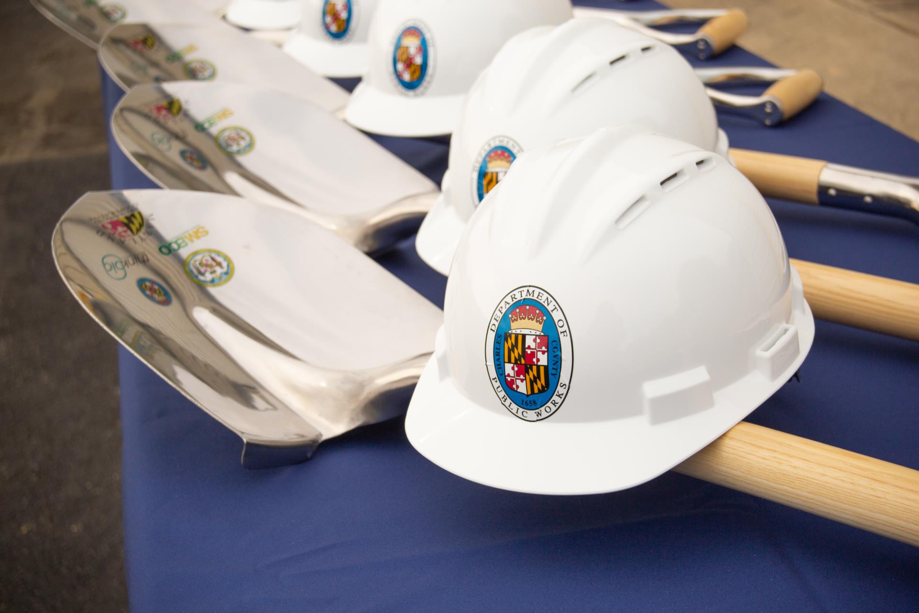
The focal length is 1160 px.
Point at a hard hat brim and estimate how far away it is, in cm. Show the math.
Position in the image: (571, 443)
Opposite edges: (416, 448), (797, 368)
Size in the image = sqrt((797 - 416)^2 + (448 - 368)^2) = 389 px
True size: about 24.7 cm
Depth = focal length * true size / size in the image = 1160 * 24.7 / 389 = 73.7 cm
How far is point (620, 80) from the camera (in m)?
0.89
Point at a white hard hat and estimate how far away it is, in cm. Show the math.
Position in the image: (607, 319)
Opposite edges: (430, 459), (758, 195)
Size in the image = sqrt((758 - 430)^2 + (459 - 195)^2) = 421 px
True size: about 26.7 cm
Depth = focal length * true size / size in the image = 1160 * 26.7 / 421 = 73.6 cm
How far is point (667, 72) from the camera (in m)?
0.91
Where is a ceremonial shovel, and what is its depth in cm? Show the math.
Position in the image: (292, 78)
Opposite edges: (99, 51), (816, 95)
Size in the image = sqrt((816 - 99)^2 + (95 - 51)^2) = 718 px
True size: about 80.4 cm
Depth = focal length * true size / size in the image = 1160 * 80.4 / 718 = 129.9 cm
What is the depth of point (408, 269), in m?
1.05
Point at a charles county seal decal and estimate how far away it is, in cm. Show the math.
Position in the image: (529, 353)
Opposite edges: (525, 286), (534, 421)
Size in the image = sqrt((534 - 525)^2 + (421 - 286)^2) = 135 px
True size: about 8.6 cm
Depth = focal length * true size / size in the image = 1160 * 8.6 / 135 = 73.9 cm
